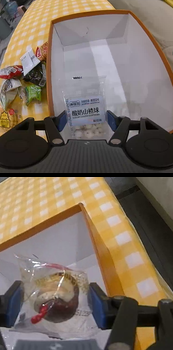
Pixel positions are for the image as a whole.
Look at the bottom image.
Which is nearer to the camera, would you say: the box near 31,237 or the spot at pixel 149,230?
box near 31,237
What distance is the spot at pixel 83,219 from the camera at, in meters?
0.346
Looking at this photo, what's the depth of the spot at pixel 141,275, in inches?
13.4
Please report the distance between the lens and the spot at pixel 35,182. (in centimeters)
79.9
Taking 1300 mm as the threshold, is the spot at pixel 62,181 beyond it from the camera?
No.
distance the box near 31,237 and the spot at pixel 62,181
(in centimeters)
40.3
